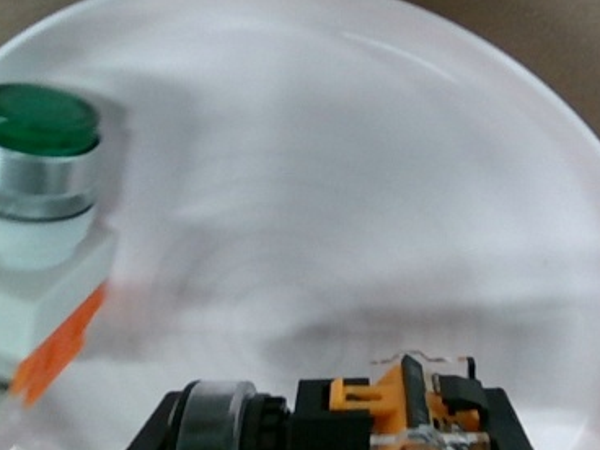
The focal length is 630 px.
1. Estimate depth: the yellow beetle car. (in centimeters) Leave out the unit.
not found
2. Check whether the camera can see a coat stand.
nope
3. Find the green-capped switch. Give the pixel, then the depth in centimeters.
[2, 253], 13.8 cm
